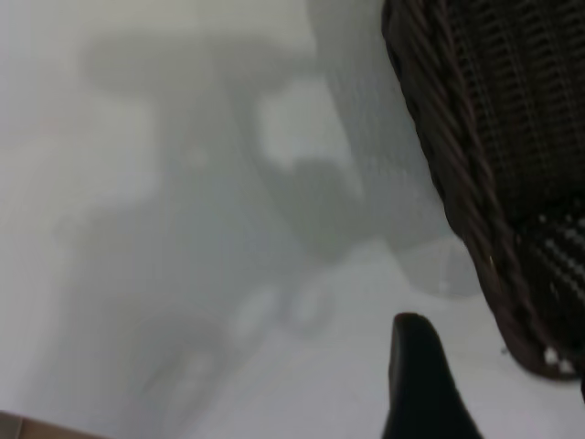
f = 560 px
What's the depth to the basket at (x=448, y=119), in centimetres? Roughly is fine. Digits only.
20
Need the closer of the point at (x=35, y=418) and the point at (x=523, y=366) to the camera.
point at (x=523, y=366)
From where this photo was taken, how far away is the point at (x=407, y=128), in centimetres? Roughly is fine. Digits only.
30
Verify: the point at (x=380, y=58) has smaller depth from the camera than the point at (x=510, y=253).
no
